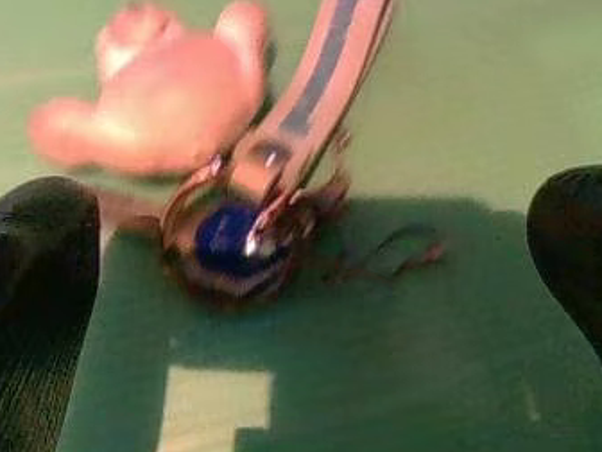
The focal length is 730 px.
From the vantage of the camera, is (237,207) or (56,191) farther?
(237,207)

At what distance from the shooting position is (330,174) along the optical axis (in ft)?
0.494

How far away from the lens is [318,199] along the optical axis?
148 millimetres

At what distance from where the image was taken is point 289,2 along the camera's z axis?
166mm

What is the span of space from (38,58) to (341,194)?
0.235 ft

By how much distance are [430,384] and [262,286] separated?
36 millimetres

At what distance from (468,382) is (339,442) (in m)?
0.026

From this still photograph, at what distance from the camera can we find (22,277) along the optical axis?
0.243ft

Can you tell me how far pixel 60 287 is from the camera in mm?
85

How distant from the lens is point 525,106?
0.162 metres

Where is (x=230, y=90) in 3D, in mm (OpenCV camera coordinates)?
(-13, -26, 135)

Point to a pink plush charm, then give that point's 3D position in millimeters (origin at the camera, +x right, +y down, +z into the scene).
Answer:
(163,92), at (-25, -25, 133)

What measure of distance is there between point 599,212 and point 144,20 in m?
0.095

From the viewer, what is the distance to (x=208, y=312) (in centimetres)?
14.0

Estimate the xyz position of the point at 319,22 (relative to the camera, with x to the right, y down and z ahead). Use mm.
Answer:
(4, -45, 157)

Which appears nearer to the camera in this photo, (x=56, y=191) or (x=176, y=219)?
(x=56, y=191)

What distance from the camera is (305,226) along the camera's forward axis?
14.3cm
